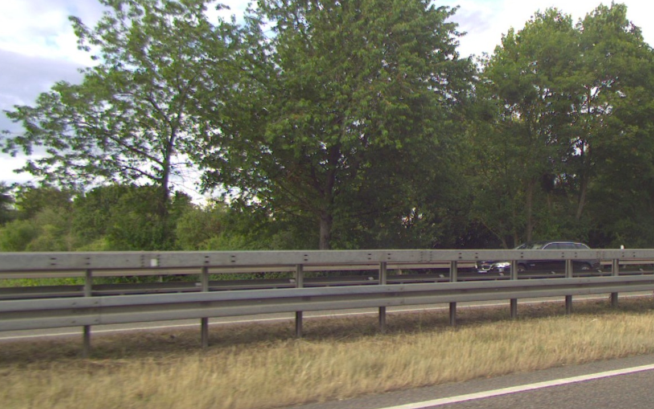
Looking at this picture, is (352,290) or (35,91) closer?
(352,290)

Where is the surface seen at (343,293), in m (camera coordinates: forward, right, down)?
(7.99, 0.25, 1.22)

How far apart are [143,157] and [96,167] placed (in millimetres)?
1582

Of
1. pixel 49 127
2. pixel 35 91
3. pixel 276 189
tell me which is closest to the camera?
pixel 35 91

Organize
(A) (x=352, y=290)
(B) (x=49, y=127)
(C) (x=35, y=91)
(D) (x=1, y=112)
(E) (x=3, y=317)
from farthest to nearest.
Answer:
(B) (x=49, y=127) → (D) (x=1, y=112) → (C) (x=35, y=91) → (A) (x=352, y=290) → (E) (x=3, y=317)

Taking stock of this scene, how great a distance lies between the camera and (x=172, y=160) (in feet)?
63.7

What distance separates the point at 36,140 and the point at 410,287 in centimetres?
1496

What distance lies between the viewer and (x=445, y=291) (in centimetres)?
861

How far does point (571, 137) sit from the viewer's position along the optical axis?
25.1m

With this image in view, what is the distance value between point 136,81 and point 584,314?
14.1 meters

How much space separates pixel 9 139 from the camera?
18036 millimetres

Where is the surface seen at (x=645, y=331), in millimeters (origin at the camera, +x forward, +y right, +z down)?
(7265, 4459, 1700)

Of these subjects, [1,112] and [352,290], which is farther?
[1,112]

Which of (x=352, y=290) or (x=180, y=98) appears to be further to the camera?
(x=180, y=98)

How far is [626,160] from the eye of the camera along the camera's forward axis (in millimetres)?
28994

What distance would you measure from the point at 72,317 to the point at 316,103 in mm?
12875

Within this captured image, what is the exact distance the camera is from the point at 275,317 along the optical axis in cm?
917

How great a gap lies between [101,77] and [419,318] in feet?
41.5

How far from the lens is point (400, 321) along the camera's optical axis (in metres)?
8.95

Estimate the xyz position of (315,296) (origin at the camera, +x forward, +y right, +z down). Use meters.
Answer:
(7.77, -0.14, 1.22)

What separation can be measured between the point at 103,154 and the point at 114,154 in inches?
54.9

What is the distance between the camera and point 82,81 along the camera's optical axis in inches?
758

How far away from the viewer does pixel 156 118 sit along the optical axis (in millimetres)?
19450
